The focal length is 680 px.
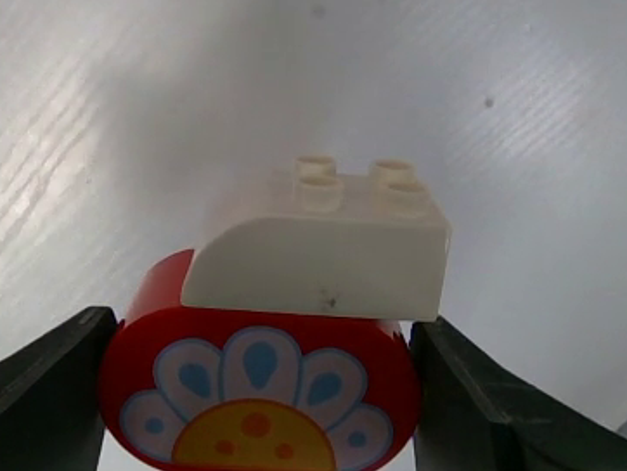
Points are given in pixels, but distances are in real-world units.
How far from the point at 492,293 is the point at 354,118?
81mm

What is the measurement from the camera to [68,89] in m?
0.200

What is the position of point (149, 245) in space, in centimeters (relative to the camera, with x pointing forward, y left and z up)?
(21.7, 5.3, -0.3)

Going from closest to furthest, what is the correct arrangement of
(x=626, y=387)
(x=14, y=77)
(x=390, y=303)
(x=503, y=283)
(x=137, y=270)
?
(x=390, y=303)
(x=14, y=77)
(x=137, y=270)
(x=503, y=283)
(x=626, y=387)

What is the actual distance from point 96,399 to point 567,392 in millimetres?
193

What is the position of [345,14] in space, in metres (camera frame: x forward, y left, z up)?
(0.208, -0.009, 0.067)

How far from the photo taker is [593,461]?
70mm

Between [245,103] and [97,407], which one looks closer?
[97,407]

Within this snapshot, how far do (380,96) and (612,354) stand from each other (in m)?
0.134

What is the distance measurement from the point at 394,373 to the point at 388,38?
0.397ft

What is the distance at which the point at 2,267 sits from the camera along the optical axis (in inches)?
8.30

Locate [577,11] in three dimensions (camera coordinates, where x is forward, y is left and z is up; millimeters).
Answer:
(220, -83, 71)

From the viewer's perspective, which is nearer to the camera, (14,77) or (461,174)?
(14,77)

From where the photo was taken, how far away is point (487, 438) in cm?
8.4

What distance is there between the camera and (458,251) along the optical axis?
0.775ft

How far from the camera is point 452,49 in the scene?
216mm

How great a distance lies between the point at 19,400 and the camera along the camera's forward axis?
0.306 feet

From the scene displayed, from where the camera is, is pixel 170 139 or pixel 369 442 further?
pixel 170 139

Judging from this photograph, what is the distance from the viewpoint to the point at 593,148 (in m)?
0.234

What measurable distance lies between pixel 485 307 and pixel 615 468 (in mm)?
179

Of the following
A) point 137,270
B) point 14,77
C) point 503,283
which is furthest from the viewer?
point 503,283

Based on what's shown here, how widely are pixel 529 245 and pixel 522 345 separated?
0.039 meters

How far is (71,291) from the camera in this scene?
0.712 ft
